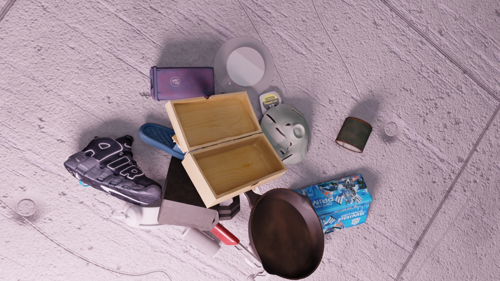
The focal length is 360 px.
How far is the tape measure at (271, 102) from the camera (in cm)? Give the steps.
Edge pixels: (260, 108), (279, 95)
Real span across the view ≈ 6.4 cm
Span in the image = √((279 − 260)² + (108 − 95)²) = 23 px
Depth = focal length × real span / span in the image = 360 × 6.4 / 23 = 100.2 cm
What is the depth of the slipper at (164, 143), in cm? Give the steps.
Edge pixels: (138, 130), (185, 153)
Real span across the view ≈ 13.4 cm
Span in the image = √((185 − 138)² + (153 − 130)²) = 52 px
Depth = focal length × real span / span in the image = 360 × 13.4 / 52 = 92.8 cm
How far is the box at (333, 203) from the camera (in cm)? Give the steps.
Edge pixels: (297, 192), (361, 175)
Real span across the view ≈ 19.4 cm
Span in the image = √((361 − 297)² + (192 − 175)²) = 66 px
Depth = focal length × real span / span in the image = 360 × 19.4 / 66 = 105.8 cm
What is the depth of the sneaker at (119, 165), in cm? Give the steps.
Edge pixels: (64, 163), (161, 196)
Real span across the view ≈ 25.3 cm
Span in the image = √((161 − 64)² + (196 − 163)²) = 102 px
Depth = focal length × real span / span in the image = 360 × 25.3 / 102 = 89.3 cm
